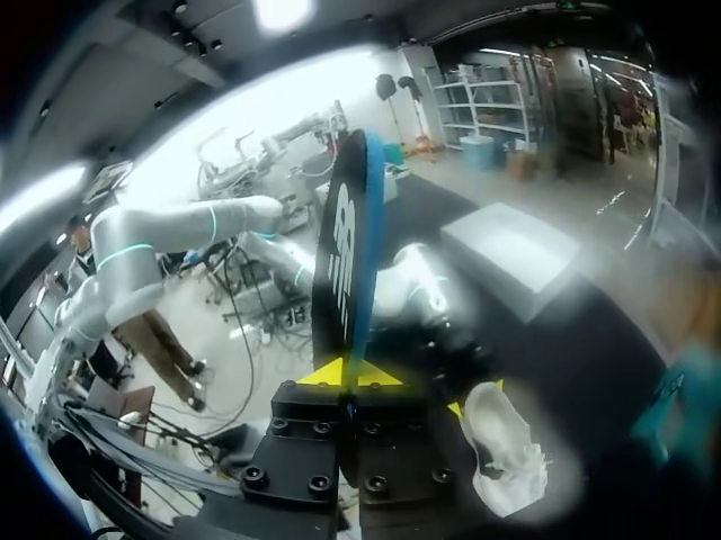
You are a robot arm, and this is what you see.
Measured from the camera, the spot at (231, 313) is 219 centimetres away.
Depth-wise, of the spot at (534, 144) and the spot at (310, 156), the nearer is the spot at (534, 144).
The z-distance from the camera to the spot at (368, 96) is 354 centimetres.
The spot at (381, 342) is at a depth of 57 centimetres.
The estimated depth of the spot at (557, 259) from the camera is 43 centimetres.
